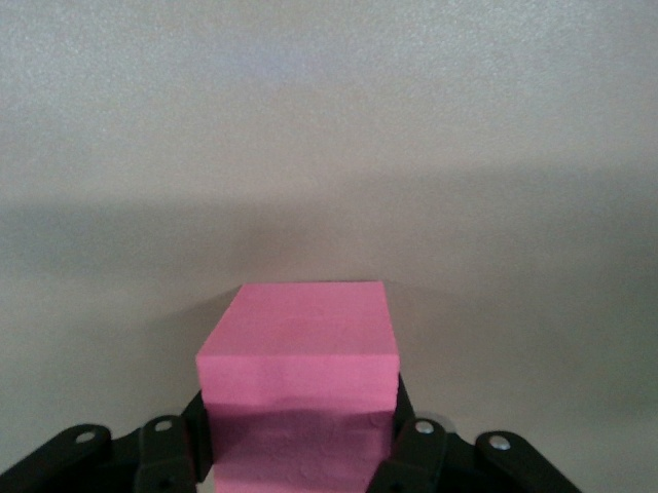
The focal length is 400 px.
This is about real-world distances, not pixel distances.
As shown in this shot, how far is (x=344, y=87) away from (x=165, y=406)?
161 mm

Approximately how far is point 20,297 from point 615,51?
253 millimetres

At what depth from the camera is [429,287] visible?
0.561 ft

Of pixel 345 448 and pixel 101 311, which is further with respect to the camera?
pixel 101 311

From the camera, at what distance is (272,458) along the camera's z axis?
0.401 feet

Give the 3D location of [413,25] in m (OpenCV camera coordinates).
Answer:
(0.029, -0.080, 0.139)

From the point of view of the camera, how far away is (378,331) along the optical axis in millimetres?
126

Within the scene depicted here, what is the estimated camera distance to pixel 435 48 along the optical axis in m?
0.142

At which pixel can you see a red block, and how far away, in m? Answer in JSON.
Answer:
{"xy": [299, 349], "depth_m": 0.116}

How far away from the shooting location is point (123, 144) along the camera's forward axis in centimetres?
14.8

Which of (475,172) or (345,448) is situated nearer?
(345,448)

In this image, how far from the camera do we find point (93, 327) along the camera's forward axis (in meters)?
0.171

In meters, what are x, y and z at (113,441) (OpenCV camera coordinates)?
(-0.062, 0.054, 0.113)

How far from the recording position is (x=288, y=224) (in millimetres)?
160

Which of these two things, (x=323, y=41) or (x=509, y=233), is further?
(x=509, y=233)

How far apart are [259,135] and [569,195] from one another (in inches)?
4.95

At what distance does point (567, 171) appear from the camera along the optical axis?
0.516 ft
